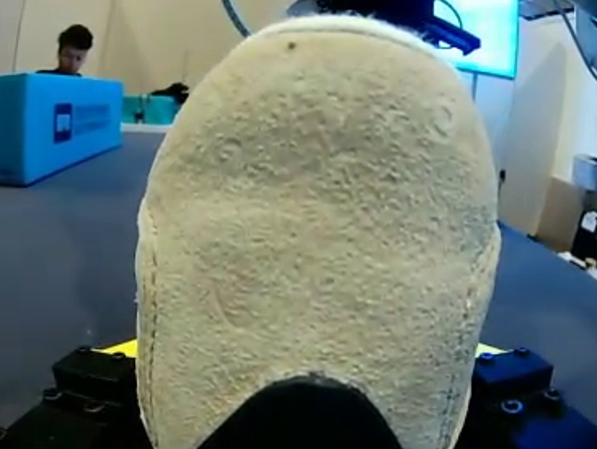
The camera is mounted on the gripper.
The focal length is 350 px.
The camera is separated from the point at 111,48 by two hundred twenty centimetres.
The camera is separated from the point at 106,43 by two hundred twenty-one centimetres.
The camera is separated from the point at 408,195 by six centimetres.
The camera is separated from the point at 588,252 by one hundred seventy-six centimetres.
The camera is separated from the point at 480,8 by one hundred twenty-five centimetres.
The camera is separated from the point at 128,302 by eighteen centimetres.
